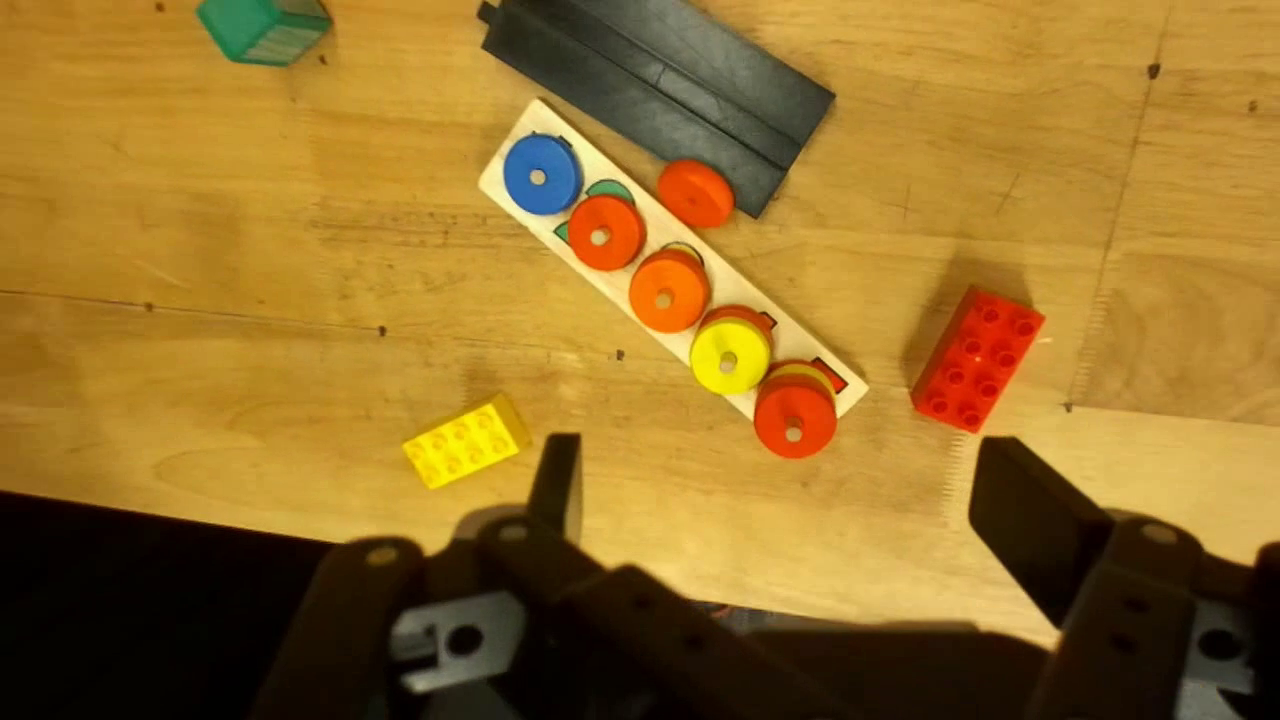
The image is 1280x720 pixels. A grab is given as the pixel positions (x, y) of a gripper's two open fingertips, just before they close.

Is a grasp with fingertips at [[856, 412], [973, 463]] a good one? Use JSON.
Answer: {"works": false, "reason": "misses"}

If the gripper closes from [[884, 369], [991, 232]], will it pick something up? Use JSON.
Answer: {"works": false, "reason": "slips"}

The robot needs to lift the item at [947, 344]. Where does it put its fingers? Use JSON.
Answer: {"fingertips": [[918, 334], [1025, 376]]}

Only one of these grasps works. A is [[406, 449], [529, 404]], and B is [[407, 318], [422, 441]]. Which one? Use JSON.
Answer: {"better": "A", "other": "finger_hits_object"}

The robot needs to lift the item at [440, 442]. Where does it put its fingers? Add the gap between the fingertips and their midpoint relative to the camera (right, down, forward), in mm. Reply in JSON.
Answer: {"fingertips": [[447, 395], [493, 474]], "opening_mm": 54, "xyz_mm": [-100, 42, 422]}

